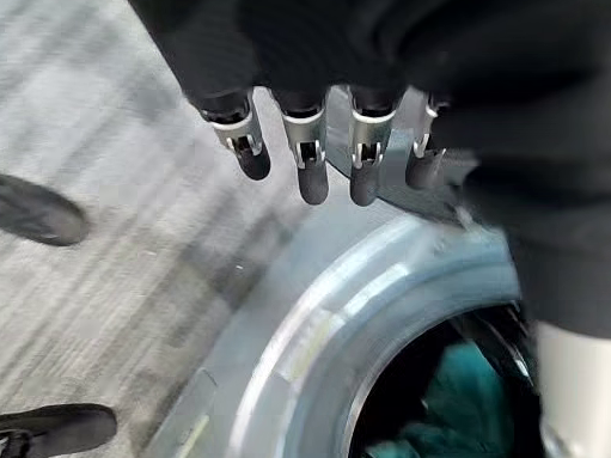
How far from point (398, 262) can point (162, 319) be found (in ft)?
1.229

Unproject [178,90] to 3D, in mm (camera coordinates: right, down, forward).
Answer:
(-175, -191, 561)

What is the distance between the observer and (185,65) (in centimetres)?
8.7

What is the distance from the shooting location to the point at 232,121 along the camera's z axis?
0.138 metres

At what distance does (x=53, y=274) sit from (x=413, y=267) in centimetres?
45.9

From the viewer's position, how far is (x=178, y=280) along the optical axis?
576 millimetres

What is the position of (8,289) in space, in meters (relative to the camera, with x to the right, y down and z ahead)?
(-0.368, 0.078, 0.494)

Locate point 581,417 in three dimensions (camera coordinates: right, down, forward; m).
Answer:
(0.052, 0.036, 0.064)

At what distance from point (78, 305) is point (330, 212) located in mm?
363

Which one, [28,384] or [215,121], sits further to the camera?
[28,384]

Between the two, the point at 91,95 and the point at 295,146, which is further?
the point at 91,95

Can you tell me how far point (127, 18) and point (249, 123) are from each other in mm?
498

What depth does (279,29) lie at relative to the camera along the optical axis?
72mm

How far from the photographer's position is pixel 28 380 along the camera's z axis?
50.6 cm

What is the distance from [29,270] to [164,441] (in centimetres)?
27.6

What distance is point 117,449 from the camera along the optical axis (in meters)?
0.548

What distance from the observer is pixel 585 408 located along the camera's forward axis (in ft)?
0.204

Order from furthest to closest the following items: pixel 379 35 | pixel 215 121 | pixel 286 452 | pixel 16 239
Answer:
1. pixel 16 239
2. pixel 286 452
3. pixel 215 121
4. pixel 379 35

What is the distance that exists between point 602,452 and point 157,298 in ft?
1.883

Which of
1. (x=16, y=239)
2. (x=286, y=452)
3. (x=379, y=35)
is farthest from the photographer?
(x=16, y=239)

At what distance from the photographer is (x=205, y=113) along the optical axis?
130 millimetres

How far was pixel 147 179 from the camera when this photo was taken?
55.2cm

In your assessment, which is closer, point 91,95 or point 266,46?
point 266,46
